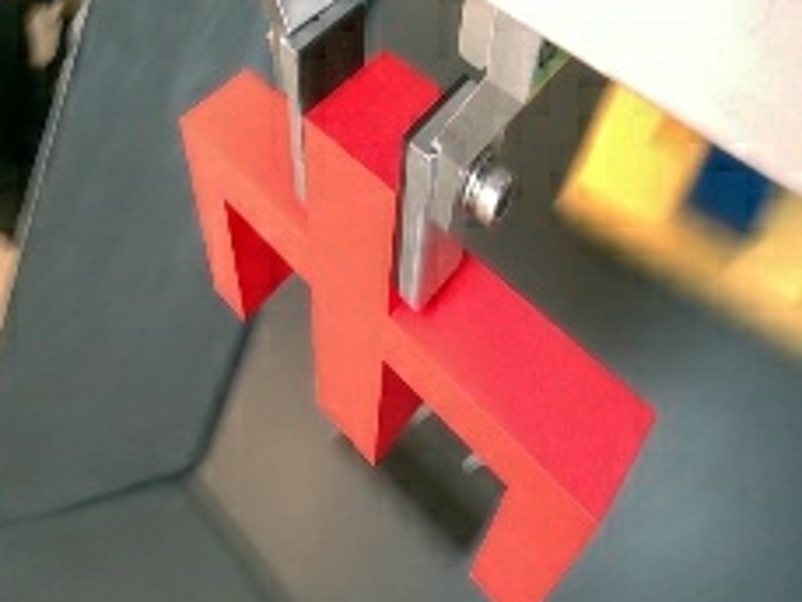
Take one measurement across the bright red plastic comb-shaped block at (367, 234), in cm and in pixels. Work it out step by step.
Real size ≈ 15.4 cm
Opposite edges: (233, 82), (607, 508)
Size in the image = √((607 - 233)² + (508 - 82)²) = 567 px
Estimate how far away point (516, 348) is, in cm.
14.3
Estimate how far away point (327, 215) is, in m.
0.143
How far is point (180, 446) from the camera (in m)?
0.556
